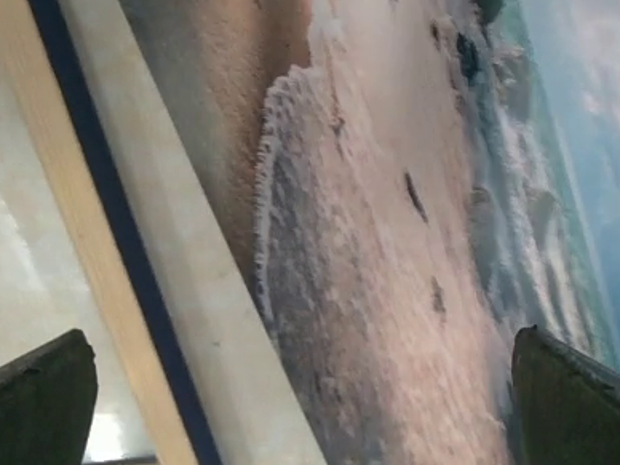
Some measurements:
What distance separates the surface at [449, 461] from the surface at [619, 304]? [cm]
8

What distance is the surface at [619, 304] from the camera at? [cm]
22

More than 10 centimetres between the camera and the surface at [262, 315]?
Yes.

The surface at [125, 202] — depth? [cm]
24

